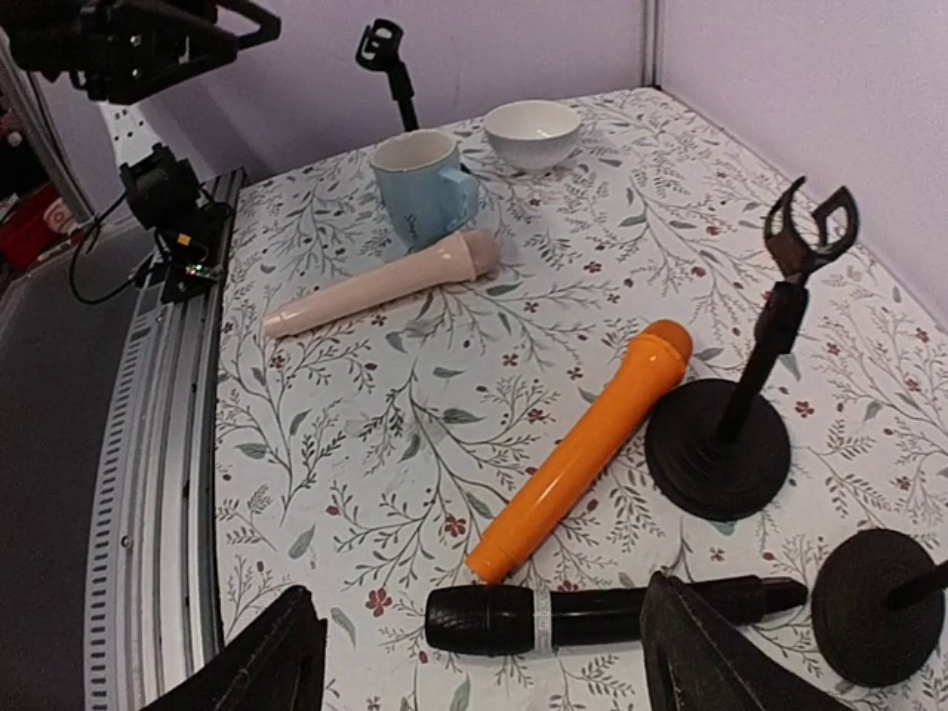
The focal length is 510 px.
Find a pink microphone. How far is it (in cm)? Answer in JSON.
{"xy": [465, 255], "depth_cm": 44.6}
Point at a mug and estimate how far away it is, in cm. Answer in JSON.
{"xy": [430, 199], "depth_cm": 44.9}
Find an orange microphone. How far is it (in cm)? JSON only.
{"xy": [653, 369], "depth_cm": 34.4}
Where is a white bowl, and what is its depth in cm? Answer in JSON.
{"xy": [519, 125], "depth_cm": 60.1}
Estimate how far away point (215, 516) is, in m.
0.351
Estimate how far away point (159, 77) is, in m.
0.220
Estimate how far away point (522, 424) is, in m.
0.375
